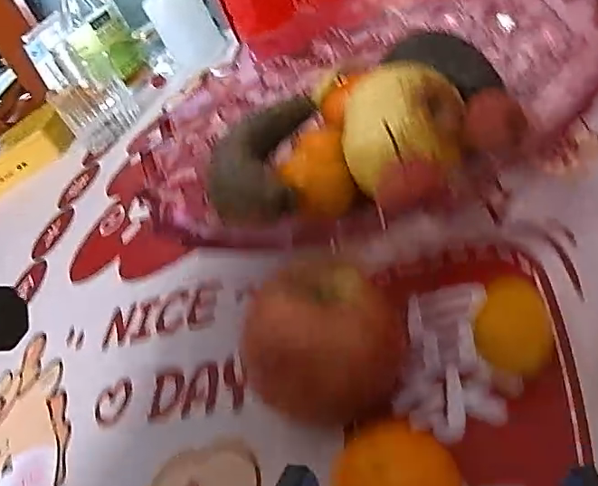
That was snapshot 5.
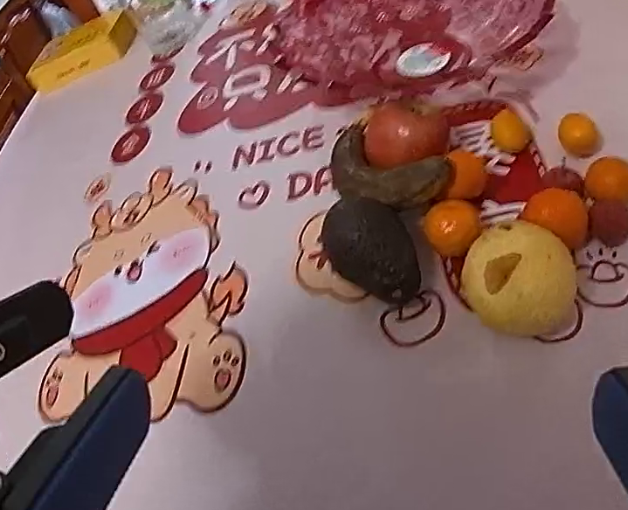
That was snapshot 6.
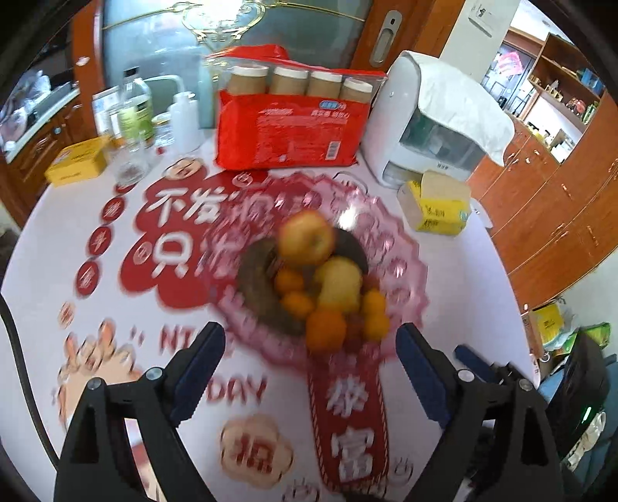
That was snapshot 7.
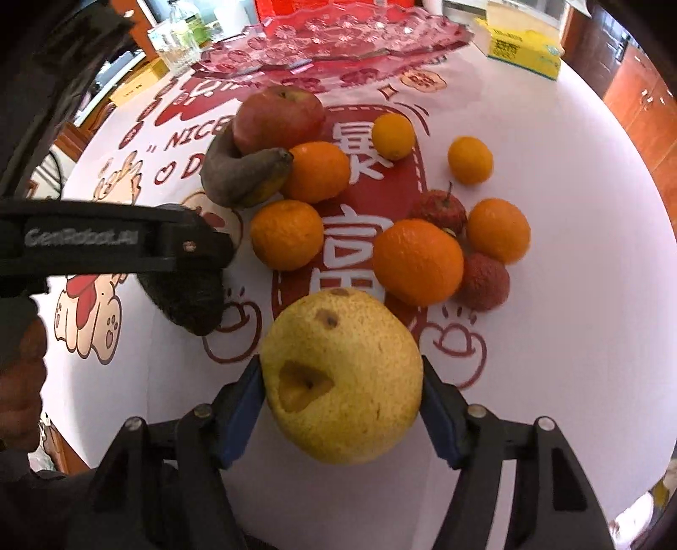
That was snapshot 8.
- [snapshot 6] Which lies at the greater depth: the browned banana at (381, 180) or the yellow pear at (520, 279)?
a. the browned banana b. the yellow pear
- a
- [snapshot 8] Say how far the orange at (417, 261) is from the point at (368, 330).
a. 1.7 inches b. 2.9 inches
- a
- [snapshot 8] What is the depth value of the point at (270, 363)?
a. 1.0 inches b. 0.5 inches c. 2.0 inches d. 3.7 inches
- d
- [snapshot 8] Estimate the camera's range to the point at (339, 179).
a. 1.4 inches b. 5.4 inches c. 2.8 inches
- b
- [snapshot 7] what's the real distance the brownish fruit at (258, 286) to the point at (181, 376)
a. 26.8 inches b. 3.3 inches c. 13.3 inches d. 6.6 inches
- d
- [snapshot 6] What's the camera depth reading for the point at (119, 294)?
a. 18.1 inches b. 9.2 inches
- a
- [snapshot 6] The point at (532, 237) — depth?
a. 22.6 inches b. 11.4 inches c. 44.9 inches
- b
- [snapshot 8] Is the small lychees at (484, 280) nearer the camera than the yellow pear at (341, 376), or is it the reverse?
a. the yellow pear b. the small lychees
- a
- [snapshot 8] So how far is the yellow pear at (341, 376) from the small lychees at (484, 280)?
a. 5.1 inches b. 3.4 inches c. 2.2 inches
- b
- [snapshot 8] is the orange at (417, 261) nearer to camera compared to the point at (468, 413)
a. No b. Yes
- a
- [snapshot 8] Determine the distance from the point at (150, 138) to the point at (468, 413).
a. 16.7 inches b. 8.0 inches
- a
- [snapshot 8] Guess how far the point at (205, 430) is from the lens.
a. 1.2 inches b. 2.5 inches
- b
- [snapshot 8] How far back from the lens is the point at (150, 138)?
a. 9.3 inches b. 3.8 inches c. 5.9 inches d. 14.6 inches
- a
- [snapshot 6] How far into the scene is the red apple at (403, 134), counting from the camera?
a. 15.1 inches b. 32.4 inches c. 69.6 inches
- a
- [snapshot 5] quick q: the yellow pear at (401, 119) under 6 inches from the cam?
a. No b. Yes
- a
